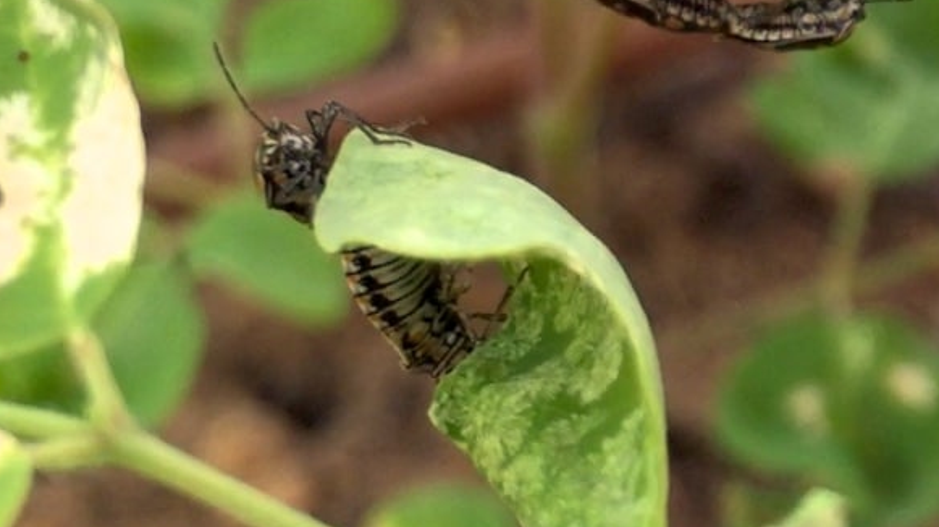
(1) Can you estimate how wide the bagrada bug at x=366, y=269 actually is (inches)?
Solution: about 0.2 inches
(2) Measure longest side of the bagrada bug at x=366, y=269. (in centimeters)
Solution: about 1.3 centimeters
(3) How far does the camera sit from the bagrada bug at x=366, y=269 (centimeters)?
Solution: about 8.5 centimeters
